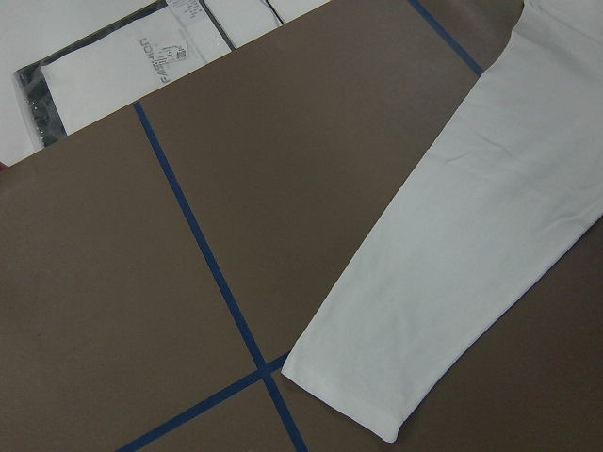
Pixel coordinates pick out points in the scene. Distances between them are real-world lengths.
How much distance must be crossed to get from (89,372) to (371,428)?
0.303 metres

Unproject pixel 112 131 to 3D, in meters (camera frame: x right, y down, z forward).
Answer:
(-0.252, -0.129, 0.582)

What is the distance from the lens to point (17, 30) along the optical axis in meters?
0.822

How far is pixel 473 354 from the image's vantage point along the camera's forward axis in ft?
1.415

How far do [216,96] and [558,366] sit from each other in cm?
50.0

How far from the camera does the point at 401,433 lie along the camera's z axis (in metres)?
0.414

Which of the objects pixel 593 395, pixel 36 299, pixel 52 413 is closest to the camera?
pixel 593 395

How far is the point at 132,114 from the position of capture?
0.587m

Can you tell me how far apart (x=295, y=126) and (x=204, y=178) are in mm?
130

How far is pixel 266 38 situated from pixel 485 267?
41.7 cm

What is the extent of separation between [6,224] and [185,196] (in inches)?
9.18

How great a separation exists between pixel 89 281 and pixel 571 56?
64.0cm

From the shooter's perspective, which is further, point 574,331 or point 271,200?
point 271,200

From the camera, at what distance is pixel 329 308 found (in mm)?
465

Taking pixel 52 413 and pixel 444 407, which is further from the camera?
pixel 52 413

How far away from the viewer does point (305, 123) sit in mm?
549

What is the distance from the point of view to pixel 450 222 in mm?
481

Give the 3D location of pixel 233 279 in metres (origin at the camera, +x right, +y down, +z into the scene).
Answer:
(-0.077, 0.057, 0.489)

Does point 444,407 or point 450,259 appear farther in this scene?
point 450,259

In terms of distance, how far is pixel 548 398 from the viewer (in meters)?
0.409

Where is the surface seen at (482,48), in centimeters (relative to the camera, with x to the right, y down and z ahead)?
(23.1, -23.0, 55.8)

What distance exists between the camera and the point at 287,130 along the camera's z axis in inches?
21.62

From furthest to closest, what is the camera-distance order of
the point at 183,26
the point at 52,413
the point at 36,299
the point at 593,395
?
the point at 183,26 → the point at 36,299 → the point at 52,413 → the point at 593,395
